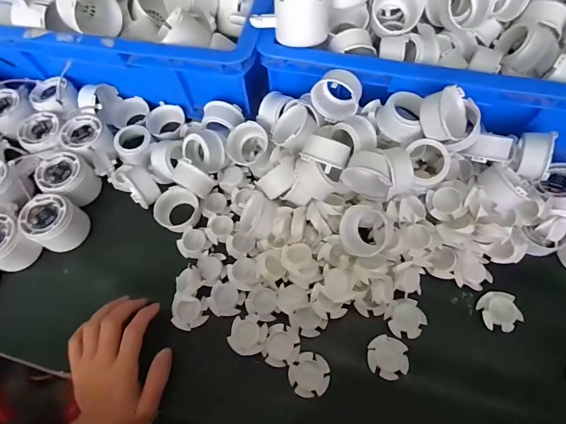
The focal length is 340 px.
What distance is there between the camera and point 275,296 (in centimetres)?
37.5

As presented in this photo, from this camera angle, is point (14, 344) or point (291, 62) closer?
point (291, 62)

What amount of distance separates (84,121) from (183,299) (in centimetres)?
27.4

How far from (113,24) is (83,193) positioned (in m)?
0.219

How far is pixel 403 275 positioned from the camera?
1.186 feet

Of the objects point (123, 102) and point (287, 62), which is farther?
point (123, 102)

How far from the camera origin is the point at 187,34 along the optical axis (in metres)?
0.394

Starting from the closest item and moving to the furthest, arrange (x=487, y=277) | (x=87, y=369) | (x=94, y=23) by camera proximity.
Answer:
(x=87, y=369) → (x=487, y=277) → (x=94, y=23)

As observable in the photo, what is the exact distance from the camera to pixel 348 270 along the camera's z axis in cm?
34.8

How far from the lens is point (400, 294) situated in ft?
1.194

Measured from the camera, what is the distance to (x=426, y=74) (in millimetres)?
361

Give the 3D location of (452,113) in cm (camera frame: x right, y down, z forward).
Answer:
(17.5, -10.2, 34.8)

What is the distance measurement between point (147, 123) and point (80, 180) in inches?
4.74

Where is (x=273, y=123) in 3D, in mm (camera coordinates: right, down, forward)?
(-12, -110, 417)

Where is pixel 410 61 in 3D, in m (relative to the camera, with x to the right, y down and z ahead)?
(0.140, -0.166, 0.370)

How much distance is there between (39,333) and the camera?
54.2cm

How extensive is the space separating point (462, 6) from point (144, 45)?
1.265ft

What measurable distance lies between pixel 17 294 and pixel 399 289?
0.538 meters

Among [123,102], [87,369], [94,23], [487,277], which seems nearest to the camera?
[87,369]

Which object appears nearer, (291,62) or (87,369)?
(87,369)

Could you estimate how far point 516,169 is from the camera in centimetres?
37.3

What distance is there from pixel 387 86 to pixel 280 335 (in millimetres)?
296

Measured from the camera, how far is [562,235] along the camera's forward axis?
36.6cm
